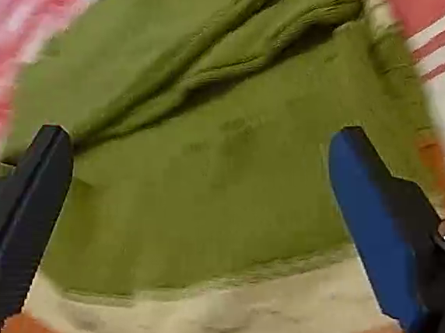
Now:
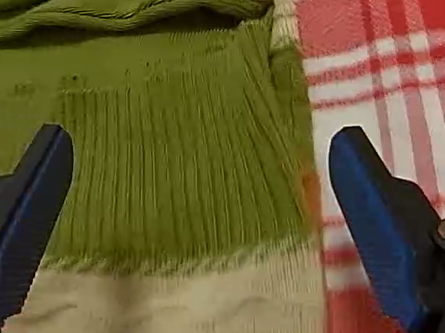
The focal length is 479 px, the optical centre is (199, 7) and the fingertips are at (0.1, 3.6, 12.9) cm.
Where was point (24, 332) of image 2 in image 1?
out of view
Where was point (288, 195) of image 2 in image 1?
[409, 166]
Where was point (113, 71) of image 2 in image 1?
[260, 105]
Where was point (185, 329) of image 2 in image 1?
[351, 308]
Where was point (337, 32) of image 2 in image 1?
[429, 1]
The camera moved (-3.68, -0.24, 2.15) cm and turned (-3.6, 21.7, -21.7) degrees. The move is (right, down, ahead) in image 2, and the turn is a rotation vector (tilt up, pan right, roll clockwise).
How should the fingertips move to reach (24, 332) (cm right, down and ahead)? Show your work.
Match in image 1: out of view, so can't triangulate
Estimated depth ≈ 13.3 cm
Right of the camera ≈ -6.2 cm
Down from the camera ≈ 11.6 cm
Offset = (right, down, depth) - fingertips = (-6.2, 11.6, 13.3) - (0.1, 3.6, 12.9) = (-6.3, 8.0, 0.4) cm
Would the fingertips close on that exact spot? no
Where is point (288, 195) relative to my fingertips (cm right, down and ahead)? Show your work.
Match in image 1: (409, 166)
Lens distortion: too large to triangulate
Estimated depth ≈ 15.0 cm
Right of the camera ≈ 3.0 cm
Down from the camera ≈ 6.3 cm
Offset = (right, down, depth) - fingertips = (3.0, 6.3, 15.0) - (0.1, 3.6, 12.9) = (2.9, 2.7, 2.1) cm
Would the fingertips close on that exact spot? no
